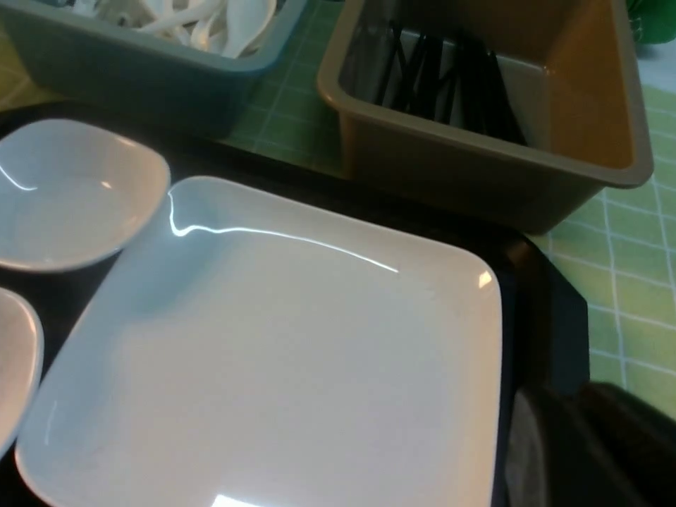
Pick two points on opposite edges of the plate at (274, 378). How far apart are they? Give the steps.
Physical size ≈ 25.8 cm
Edges: (66, 342), (501, 342)
Size in the image = 501 - 66 = 435 px
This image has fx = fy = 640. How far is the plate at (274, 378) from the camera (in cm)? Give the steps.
Depth = focal length × physical size / size in the image = 640 × 25.8 / 435 = 38.0 cm
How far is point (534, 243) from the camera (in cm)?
48.5
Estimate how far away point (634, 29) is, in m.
0.685
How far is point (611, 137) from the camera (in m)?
0.466
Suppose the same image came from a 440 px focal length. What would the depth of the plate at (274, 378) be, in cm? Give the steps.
Depth = focal length × physical size / size in the image = 440 × 25.8 / 435 = 26.1 cm
